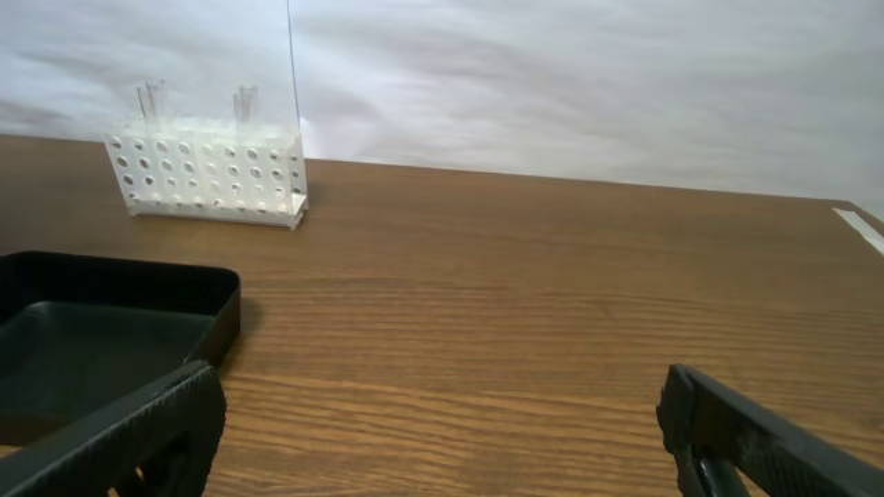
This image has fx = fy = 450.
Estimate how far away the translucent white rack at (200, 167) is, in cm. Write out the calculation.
Physical size ≈ 18.9 cm
Opposite edges: (105, 143), (303, 160)
Size in the image = √((303 − 105)² + (160 − 143)²) = 199 px
Depth = focal length × physical size / size in the image = 450 × 18.9 / 199 = 42.7 cm
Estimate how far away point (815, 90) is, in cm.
55.6
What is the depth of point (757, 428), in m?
0.07
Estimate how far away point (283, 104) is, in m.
0.60
